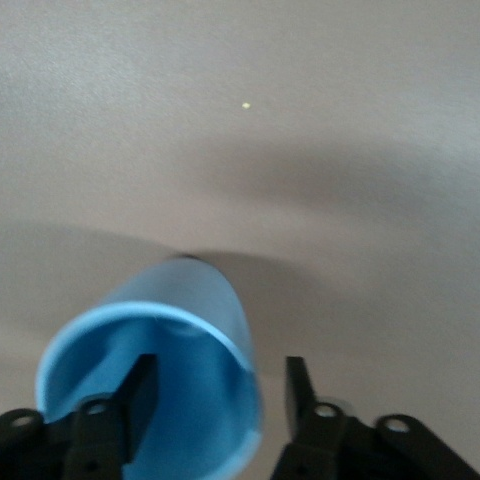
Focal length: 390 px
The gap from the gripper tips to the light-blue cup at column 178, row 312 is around 48mm.
